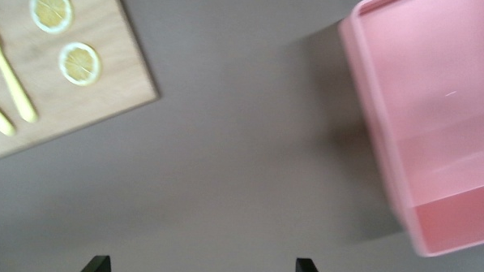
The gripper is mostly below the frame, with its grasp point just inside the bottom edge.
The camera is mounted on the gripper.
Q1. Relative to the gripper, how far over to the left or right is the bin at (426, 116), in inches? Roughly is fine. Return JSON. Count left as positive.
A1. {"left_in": -12}

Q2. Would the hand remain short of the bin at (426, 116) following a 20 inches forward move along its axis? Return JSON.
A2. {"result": false}

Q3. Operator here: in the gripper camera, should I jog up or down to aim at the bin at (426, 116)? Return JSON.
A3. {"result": "up"}

